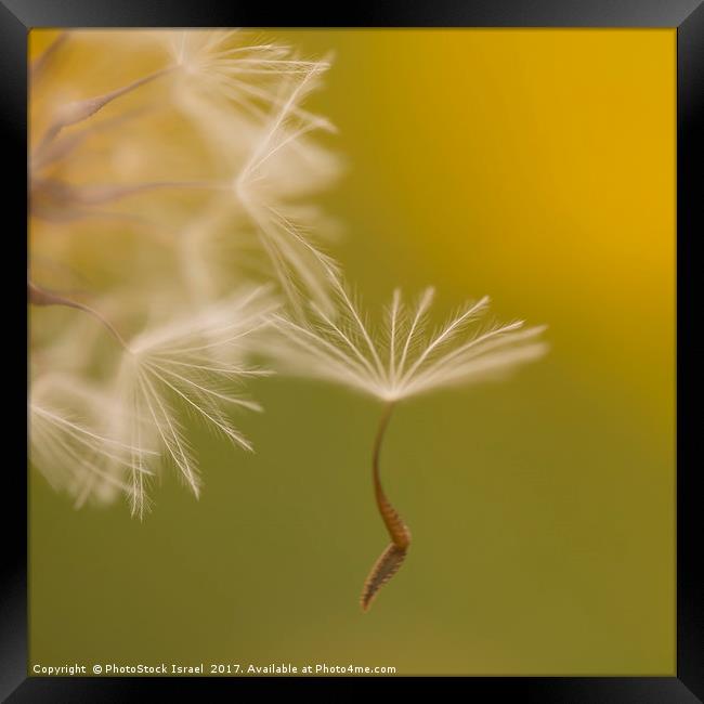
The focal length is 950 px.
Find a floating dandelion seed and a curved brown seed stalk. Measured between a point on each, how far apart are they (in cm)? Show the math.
Floating dandelion seed: pixel (402, 373), depth ≈ 4.9 cm
Curved brown seed stalk: pixel (392, 528), depth ≈ 4.9 cm
Offset across the image ≈ 0.8 cm
Depth offset = 4.9 − 4.9 = 0.0 cm
Total distance = √(offset across the image² + depth offset²) = √(0.8² + 0.0²) = 0.8 cm
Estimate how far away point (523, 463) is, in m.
0.049
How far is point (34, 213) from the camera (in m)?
0.050
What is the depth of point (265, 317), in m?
0.049
